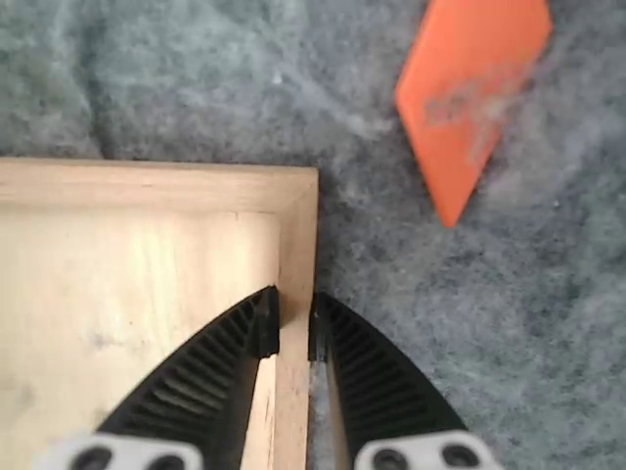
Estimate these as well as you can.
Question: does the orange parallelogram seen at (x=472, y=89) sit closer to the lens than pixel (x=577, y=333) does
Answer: Yep.

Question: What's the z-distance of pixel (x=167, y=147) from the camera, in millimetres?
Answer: Somewhere near 113 millimetres.

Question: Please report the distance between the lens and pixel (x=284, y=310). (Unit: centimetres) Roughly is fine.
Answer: Its depth is about 12 centimetres.

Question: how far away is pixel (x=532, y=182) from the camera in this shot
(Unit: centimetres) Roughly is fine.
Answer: Roughly 11 centimetres.

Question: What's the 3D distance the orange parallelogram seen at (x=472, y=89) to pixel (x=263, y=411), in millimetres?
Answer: The distance is about 106 millimetres.

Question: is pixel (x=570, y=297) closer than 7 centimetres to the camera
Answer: Nope.

